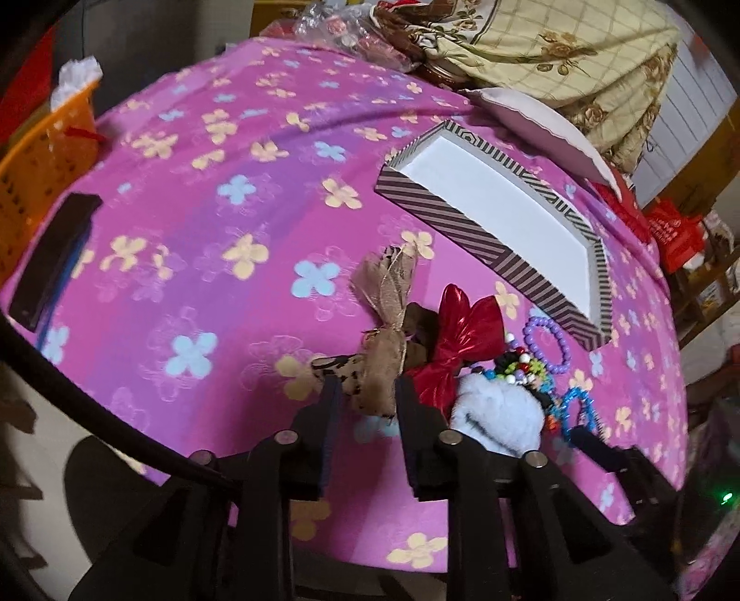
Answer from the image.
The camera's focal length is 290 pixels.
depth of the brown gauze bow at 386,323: 0.20 m.
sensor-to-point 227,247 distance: 0.21 m.
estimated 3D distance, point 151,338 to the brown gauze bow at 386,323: 0.18 m.
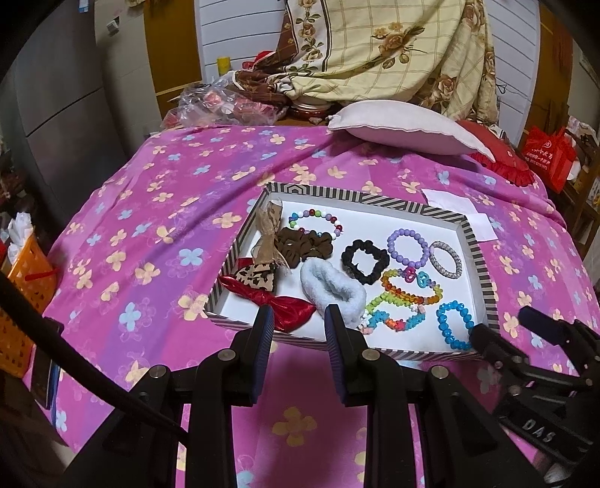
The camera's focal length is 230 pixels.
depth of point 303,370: 0.21 m.
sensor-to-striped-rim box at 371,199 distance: 0.33 m.
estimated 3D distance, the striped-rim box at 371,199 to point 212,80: 1.11 m.
